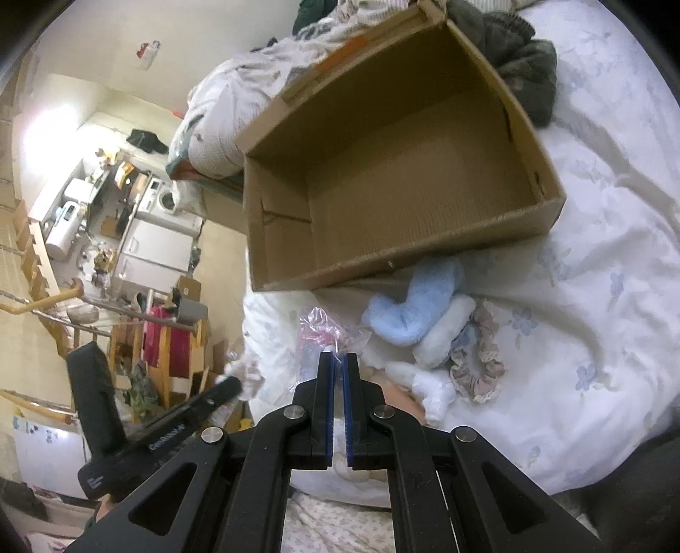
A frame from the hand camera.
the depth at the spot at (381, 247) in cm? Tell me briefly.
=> The camera is 27.7 centimeters from the spot at (381, 247).
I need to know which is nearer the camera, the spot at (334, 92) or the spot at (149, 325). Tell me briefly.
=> It looks like the spot at (334, 92) is nearer.
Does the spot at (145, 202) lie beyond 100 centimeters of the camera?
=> Yes.
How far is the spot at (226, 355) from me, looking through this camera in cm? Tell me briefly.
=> That's 146.0 centimeters.
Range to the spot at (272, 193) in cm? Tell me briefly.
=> Its depth is about 30.8 centimeters.
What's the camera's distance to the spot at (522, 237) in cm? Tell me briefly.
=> 16.2 centimeters.
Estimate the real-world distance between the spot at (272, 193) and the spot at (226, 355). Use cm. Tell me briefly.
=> Looks like 138.8 centimeters.
